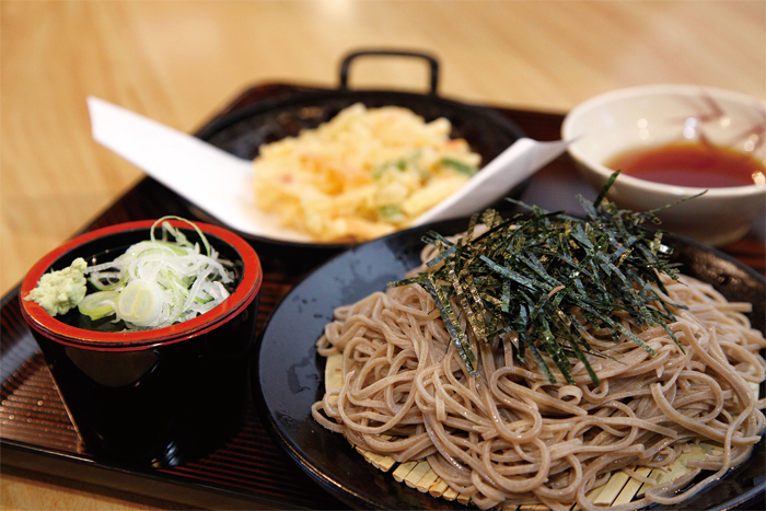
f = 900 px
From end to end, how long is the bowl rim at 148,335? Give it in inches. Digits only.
3.1
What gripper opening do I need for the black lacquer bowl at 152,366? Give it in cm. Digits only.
8.5
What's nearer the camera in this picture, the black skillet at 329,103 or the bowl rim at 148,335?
bowl rim
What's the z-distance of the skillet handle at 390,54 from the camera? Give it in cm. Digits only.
56.8
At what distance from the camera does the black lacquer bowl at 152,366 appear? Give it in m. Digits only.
0.293
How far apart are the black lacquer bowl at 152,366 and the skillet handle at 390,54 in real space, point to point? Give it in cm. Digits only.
33.0
